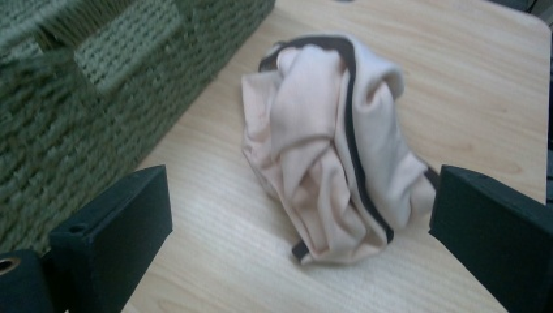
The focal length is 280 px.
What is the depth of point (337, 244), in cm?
16.2
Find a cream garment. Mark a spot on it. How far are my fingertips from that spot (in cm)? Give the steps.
Where the fingertips would meet: at (298, 172), depth ≈ 11.2 cm
Cream garment: at (334, 163), depth ≈ 15.4 cm
Forward = object depth - fingertip depth = 15.4 - 11.2 = 4.2 cm
Right of the fingertips ≈ 2.3 cm
Down from the fingertips ≈ -0.2 cm
Straight-line distance = sqrt(forward^2 + right^2 + down^2) = sqrt(4.2^2 + 2.3^2 + (-0.2)^2) = 4.8 cm
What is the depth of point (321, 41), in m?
0.200
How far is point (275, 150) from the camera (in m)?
0.170
